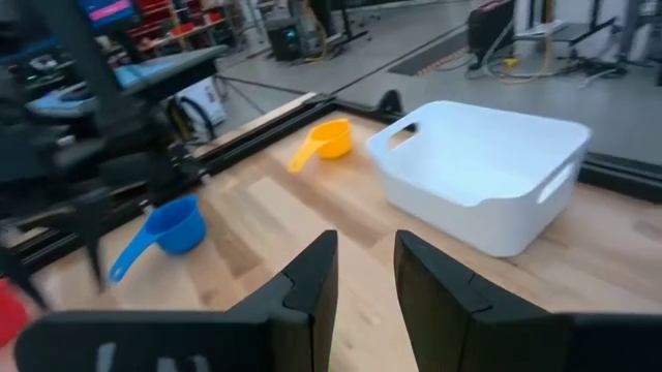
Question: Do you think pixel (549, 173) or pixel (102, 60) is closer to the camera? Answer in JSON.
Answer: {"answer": "pixel (549, 173)"}

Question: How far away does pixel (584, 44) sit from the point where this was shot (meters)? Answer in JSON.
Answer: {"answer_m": 3.10}

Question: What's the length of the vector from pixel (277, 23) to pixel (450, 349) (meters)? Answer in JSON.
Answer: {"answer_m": 6.04}

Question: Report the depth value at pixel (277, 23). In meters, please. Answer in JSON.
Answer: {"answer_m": 5.37}

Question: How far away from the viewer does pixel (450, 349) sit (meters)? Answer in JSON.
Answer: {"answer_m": 0.06}

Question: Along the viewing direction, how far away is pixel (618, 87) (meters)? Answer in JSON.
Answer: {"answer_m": 2.49}

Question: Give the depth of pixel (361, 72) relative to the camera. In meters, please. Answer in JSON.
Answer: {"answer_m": 4.25}

